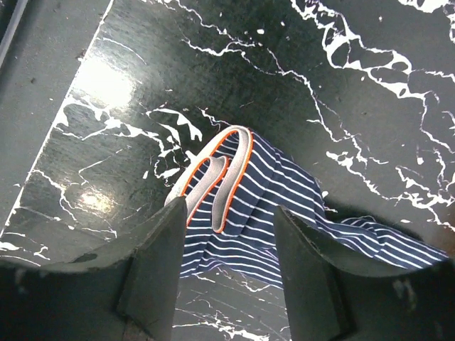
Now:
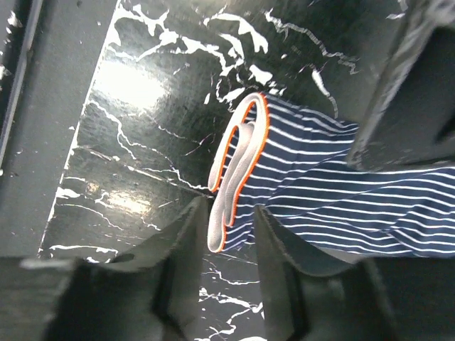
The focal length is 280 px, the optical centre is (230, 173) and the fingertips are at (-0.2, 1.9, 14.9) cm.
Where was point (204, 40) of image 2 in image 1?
[145, 128]
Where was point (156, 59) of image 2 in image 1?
[101, 139]
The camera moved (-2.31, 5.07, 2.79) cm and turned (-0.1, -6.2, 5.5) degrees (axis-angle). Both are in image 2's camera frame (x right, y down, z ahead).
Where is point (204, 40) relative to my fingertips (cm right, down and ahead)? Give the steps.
Same point in image 1: (145, 128)
Lens distortion: small
Without the rotation = (145, 128) rotated by (0.1, 6.2, -5.5) degrees = (173, 135)
Shift in y = 135 - 40 = 95 px
Pixels from centre = 135 - 173 = -38 px
Depth = (focal length * move down - pixels from centre * move ahead) / shift = (280 * 5.07 - (-38) * 2.79) / 95 = (1419.6 - (-106.02)) / 95 = 1525.62 / 95 = 16.1 cm
Right of the camera ≈ -1.5 cm
Down from the camera ≈ -7.8 cm
Offset = (right, down, depth) - fingertips = (-1.5, -7.8, 16.1) - (-0.2, 1.9, 14.9) = (-1.3, -9.7, 1.2) cm
Between the fingers? no
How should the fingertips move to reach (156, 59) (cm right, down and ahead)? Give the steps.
Same point in image 1: (101, 139)
Lens distortion: small
Without the rotation = (101, 139) rotated by (0.1, 6.2, -5.5) degrees = (134, 151)
Shift in y = 151 - 59 = 92 px
Pixels from centre = 151 - 173 = -22 px
Depth = (focal length * move down - pixels from centre * move ahead) / shift = (280 * 5.07 - (-22) * 2.79) / 92 = (1419.6 - (-61.38)) / 92 = 1480.98 / 92 = 16.1 cm
Right of the camera = (x - centre x) * depth / focal length = (156 - 230) * 16.1 / 280 = -4.3 cm
Down from the camera = (y - centre y) * depth / focal length = (59 - 173) * 16.1 / 280 = -6.6 cm
Offset = (right, down, depth) - fingertips = (-4.3, -6.6, 16.1) - (-0.2, 1.9, 14.9) = (-4.1, -8.5, 1.2) cm
Between the fingers? no
